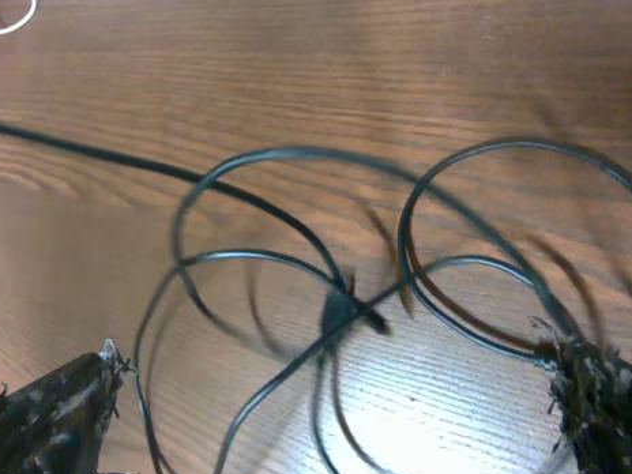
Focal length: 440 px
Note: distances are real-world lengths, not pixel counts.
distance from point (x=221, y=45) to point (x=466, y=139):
21.2 cm
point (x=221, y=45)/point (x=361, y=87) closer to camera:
point (x=361, y=87)
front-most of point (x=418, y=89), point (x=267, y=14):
point (x=418, y=89)
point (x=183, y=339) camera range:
34.1 cm
